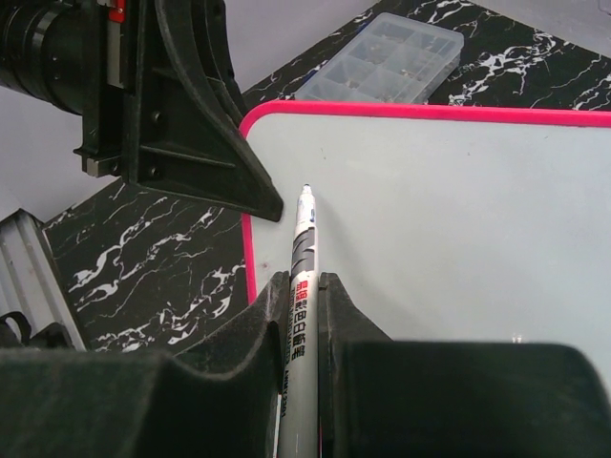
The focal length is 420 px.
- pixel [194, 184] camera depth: 22.7 cm
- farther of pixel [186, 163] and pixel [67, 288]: pixel [67, 288]
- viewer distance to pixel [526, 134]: 16.2 cm
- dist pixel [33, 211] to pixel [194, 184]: 49.6 cm
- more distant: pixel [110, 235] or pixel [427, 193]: pixel [110, 235]
